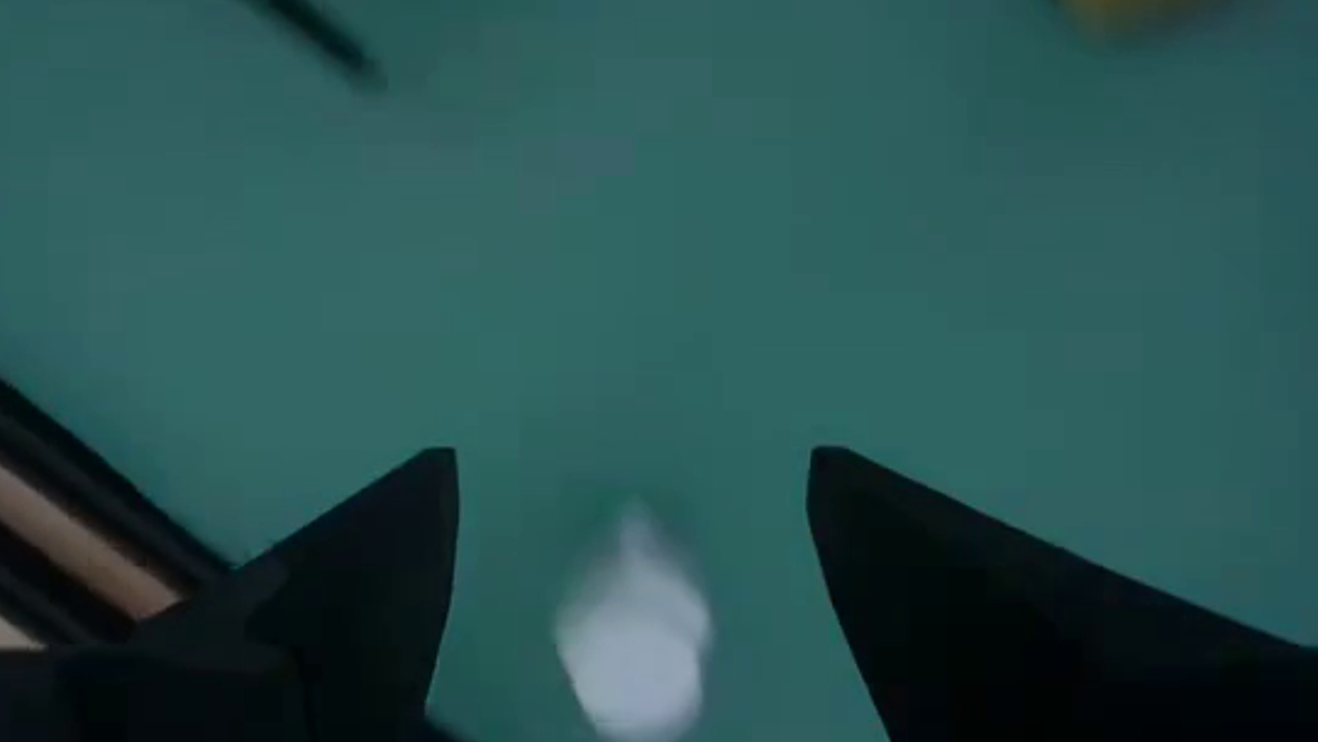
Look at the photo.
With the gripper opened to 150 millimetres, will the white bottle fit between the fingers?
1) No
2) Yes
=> 2
